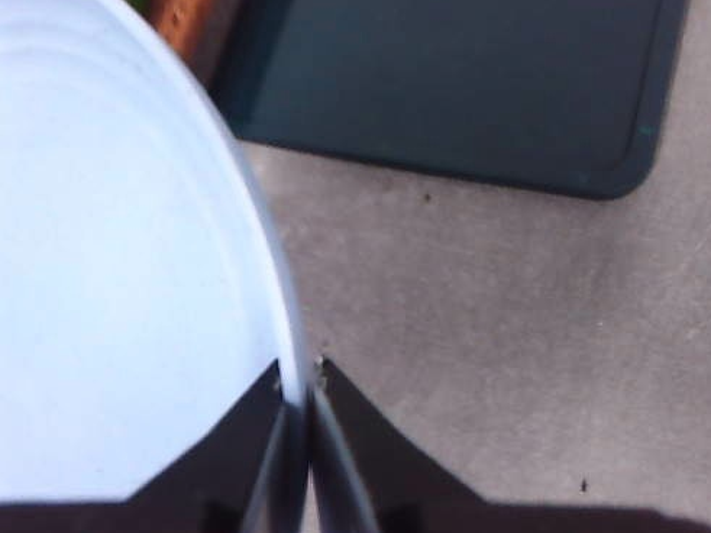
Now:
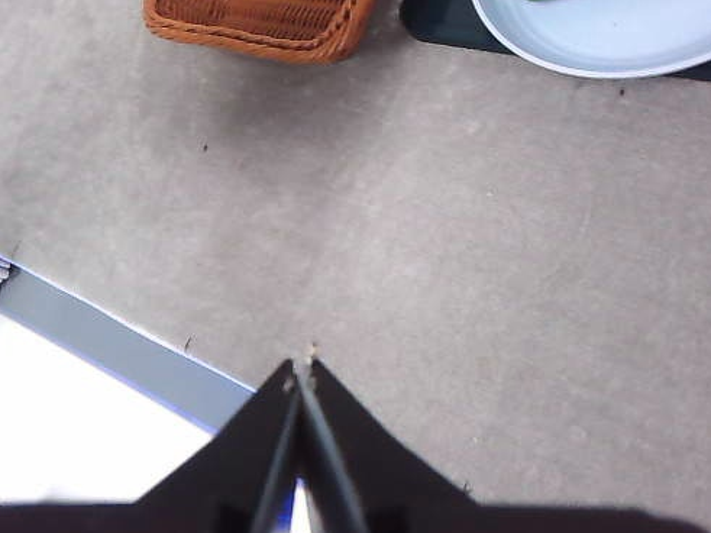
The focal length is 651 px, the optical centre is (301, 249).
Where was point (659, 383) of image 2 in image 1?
hidden
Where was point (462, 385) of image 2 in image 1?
hidden
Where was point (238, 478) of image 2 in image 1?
on the gripper
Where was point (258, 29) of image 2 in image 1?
hidden
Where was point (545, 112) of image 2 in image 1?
[355, 217]
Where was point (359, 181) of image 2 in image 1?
hidden
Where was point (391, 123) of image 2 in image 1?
hidden
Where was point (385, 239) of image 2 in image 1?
hidden
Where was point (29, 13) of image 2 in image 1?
out of view
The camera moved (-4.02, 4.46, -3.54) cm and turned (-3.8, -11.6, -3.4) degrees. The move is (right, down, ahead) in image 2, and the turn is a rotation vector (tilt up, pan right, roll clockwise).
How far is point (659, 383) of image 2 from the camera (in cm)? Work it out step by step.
In image 1: hidden, so can't triangulate
Depth ≈ 33.6 cm
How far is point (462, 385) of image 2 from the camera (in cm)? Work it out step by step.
In image 1: hidden, so can't triangulate
Depth ≈ 38.0 cm
